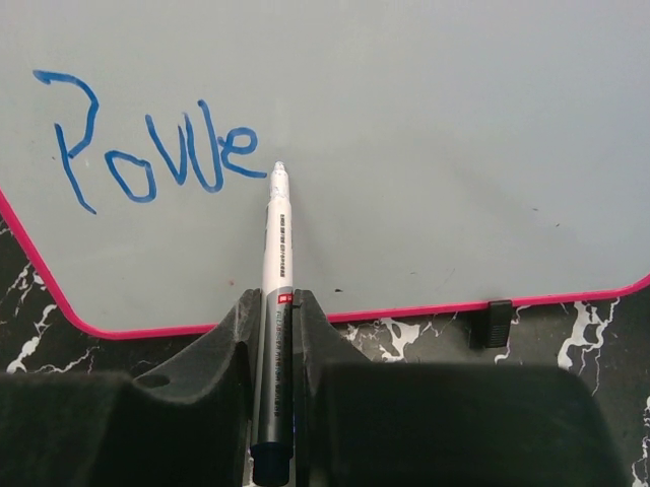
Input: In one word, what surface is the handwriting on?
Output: Whiteboard
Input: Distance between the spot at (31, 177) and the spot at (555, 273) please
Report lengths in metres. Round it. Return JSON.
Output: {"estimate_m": 0.27}
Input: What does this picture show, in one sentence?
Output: A gripper holds a marker pen against a pink-edged whiteboard where the letters "Powe" are written in blue.
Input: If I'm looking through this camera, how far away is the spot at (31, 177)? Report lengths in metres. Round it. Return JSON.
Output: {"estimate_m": 0.19}
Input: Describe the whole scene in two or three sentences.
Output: A dark gripper holds a white marker pen with its tip pointing at a whiteboard, just after the blue handwritten letters "Powe". The board has a pink edge and a small black clip-like piece on its lower border. Beneath it is a black surface with white marble-like veins.
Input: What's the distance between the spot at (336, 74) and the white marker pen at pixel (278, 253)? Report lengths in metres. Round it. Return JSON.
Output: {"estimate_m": 0.08}
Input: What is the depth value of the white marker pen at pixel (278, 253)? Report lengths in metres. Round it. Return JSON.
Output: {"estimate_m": 0.15}
